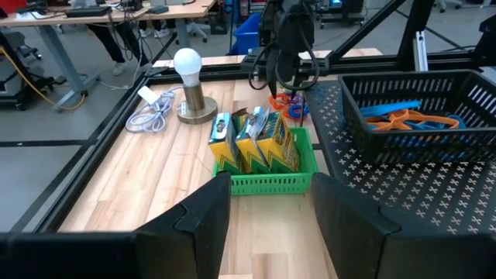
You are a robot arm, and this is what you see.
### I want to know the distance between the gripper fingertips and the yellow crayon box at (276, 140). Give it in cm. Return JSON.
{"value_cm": 26.0}

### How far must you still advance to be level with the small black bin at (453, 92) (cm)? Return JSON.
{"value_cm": 20.1}

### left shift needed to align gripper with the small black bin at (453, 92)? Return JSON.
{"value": false}

